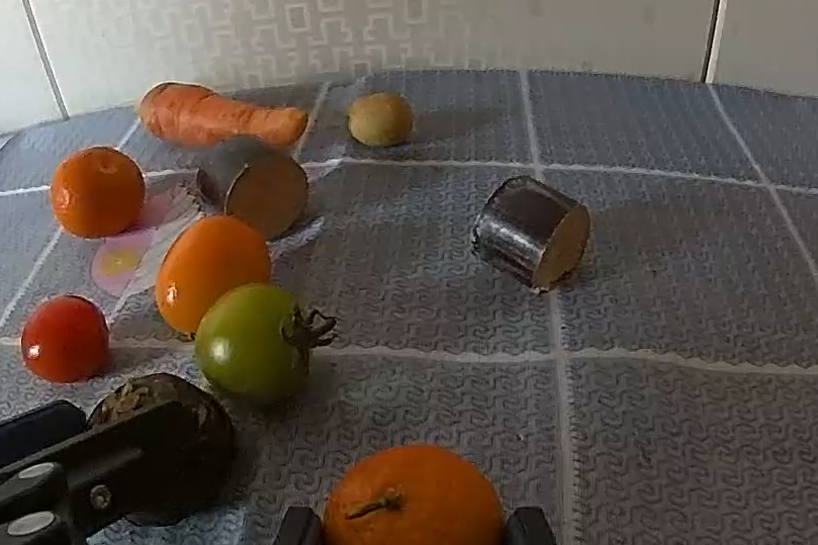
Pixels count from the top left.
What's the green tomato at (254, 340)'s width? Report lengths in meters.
0.033 meters.
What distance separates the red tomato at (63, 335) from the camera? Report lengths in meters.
0.177 meters.
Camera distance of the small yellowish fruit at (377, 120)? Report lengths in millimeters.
253 millimeters.
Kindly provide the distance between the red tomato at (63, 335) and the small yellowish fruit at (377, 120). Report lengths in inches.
6.1 inches.
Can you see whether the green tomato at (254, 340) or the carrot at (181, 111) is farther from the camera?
The carrot.
